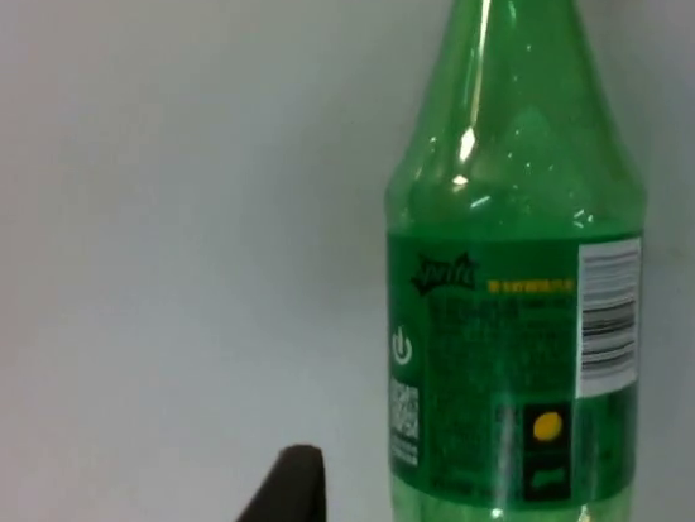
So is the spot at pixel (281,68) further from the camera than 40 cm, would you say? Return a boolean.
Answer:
false
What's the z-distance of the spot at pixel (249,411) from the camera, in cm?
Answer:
Roughly 22.7 cm from the viewpoint.
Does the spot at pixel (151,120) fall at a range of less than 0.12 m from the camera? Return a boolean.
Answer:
false
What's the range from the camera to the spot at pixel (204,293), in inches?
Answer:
The depth is 8.8 in.
